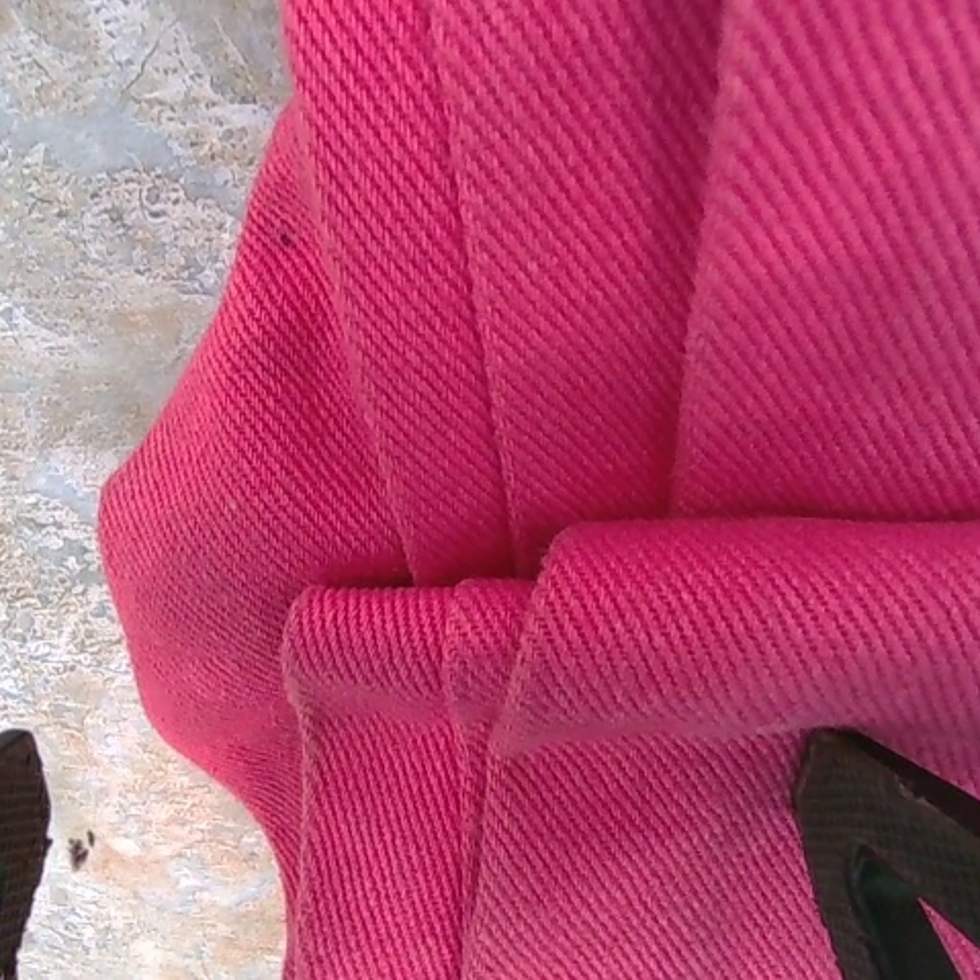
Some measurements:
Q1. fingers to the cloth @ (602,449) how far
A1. 1.7 inches

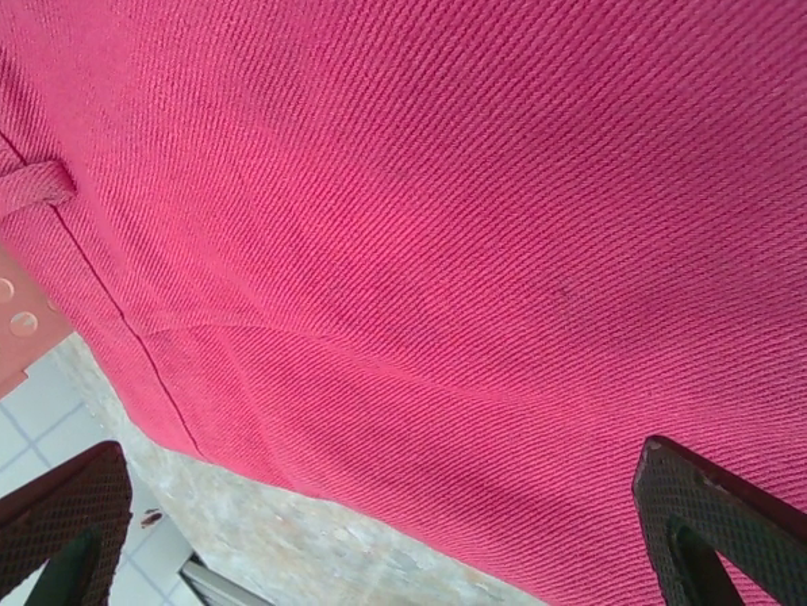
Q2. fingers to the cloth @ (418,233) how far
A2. 2.0 inches

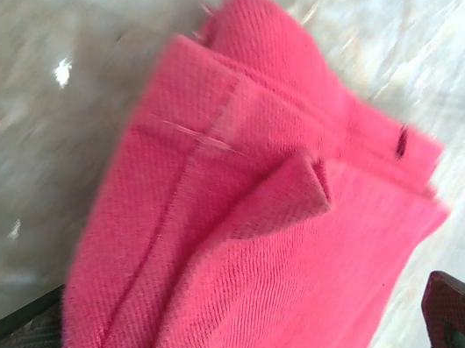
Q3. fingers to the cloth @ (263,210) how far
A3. 0.9 inches

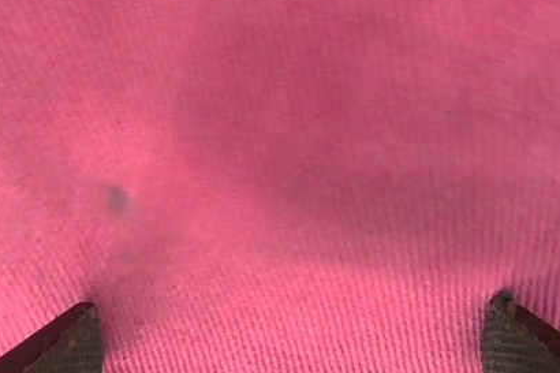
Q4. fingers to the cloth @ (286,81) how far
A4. 1.7 inches

